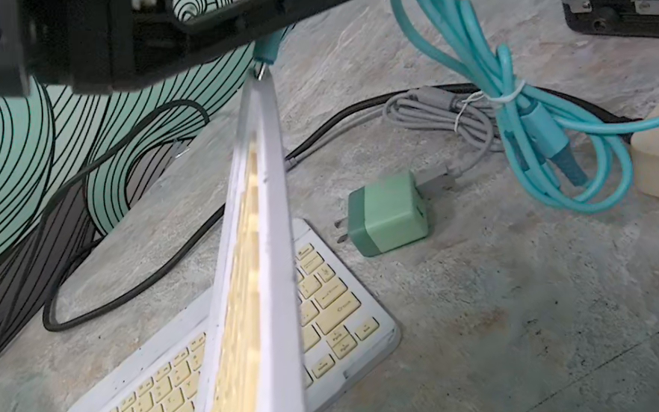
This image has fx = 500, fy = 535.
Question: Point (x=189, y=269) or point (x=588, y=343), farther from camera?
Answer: point (x=189, y=269)

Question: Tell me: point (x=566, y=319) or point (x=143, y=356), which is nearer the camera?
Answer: point (x=566, y=319)

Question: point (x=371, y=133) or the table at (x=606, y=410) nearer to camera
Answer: table at (x=606, y=410)

